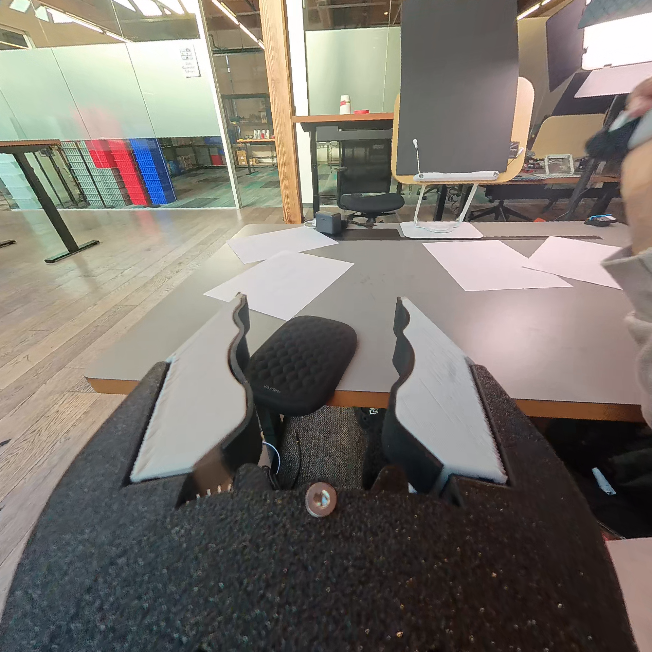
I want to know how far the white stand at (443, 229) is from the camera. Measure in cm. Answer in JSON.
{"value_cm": 84.4}
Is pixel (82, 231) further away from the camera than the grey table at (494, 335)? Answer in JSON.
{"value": true}
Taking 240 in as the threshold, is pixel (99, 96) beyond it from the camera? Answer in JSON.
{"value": false}
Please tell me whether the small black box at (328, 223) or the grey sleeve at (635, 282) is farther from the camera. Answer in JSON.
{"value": "small black box"}
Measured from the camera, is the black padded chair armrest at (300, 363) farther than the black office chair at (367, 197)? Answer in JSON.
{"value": false}
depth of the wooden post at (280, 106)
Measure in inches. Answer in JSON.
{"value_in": 92.7}
